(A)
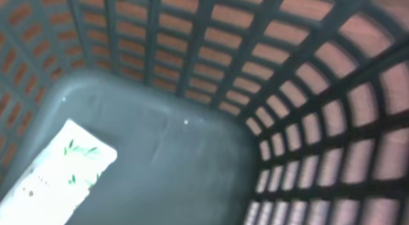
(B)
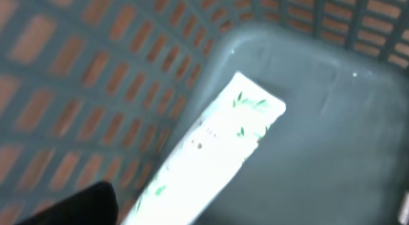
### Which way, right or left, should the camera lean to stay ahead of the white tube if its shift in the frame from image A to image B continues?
Right.

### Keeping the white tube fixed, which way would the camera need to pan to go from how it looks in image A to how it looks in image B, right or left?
Left.

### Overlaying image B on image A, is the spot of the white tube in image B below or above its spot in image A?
Above.

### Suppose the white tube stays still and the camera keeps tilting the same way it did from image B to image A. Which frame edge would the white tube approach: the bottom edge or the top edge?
The bottom edge.

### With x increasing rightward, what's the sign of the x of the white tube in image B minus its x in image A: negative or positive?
Positive.

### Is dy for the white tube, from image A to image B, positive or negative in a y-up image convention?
Positive.

